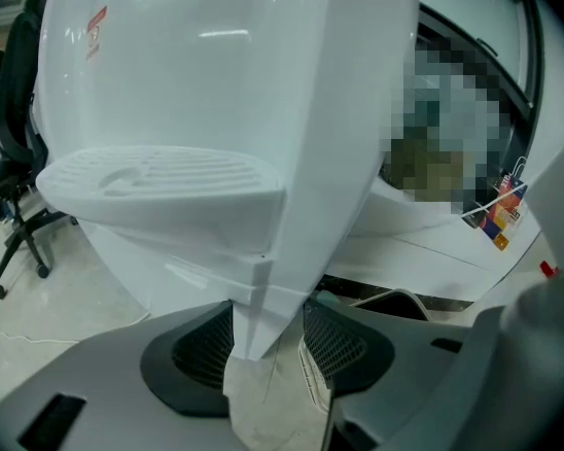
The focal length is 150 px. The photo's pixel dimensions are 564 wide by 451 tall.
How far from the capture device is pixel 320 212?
53mm

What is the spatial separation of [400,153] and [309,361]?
0.579m

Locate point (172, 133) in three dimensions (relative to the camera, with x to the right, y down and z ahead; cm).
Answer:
(-5.6, -4.8, 6.2)

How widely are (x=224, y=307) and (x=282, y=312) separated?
0.130 ft

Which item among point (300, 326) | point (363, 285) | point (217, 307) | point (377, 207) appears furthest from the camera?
point (363, 285)

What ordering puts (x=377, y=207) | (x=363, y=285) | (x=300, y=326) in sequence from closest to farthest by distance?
(x=377, y=207), (x=300, y=326), (x=363, y=285)

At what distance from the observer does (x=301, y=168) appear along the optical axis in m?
0.047

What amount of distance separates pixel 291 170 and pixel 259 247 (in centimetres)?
3.4

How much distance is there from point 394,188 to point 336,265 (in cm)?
28.8

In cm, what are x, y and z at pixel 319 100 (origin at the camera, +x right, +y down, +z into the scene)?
(1.4, -4.4, 4.5)

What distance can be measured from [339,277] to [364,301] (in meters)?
0.190

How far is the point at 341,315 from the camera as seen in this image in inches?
2.55

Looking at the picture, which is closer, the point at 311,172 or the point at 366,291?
the point at 311,172

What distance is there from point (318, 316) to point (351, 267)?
429mm

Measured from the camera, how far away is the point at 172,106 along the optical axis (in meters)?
0.055

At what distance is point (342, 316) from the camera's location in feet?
0.209

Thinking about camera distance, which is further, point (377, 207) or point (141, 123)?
point (377, 207)

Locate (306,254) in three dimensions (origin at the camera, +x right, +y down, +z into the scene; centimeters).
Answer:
(1.0, 1.2, 6.4)

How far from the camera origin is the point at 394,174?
1.323 feet

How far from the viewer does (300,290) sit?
7.9cm

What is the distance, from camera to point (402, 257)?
1.317 feet

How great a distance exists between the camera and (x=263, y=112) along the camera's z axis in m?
0.052
